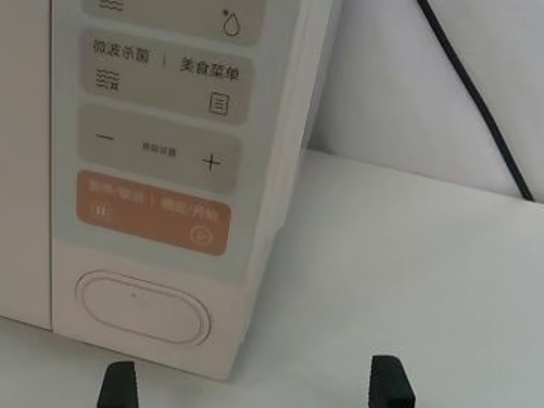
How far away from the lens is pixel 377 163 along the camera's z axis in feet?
1.696

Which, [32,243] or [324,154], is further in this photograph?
[324,154]

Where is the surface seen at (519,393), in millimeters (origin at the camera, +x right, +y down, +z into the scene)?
(121, 93, 298)

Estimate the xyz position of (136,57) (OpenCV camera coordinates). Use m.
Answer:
(-0.044, -0.048, 0.188)

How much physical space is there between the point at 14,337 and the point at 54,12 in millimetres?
158

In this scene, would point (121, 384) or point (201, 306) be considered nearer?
point (121, 384)

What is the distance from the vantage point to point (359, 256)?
0.384 metres

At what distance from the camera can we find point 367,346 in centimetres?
31.0

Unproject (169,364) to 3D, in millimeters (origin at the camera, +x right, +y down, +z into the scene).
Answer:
(-45, 69, 253)

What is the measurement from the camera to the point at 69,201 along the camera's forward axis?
0.721 ft

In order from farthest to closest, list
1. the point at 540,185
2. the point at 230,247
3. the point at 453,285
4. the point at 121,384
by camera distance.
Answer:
the point at 540,185 → the point at 453,285 → the point at 230,247 → the point at 121,384

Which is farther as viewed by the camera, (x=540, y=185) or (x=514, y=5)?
(x=540, y=185)

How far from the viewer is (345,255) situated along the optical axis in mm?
382

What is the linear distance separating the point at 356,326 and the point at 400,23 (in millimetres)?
253

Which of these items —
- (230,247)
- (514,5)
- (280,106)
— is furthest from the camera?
(514,5)

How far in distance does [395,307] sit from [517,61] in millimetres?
227

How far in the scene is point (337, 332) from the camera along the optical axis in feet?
1.033

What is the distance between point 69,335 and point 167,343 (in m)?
0.046

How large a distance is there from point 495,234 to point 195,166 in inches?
12.01

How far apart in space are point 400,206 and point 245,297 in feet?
0.827

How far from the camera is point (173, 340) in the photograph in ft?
0.804

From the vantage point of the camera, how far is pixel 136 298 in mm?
237

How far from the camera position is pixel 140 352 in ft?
0.827
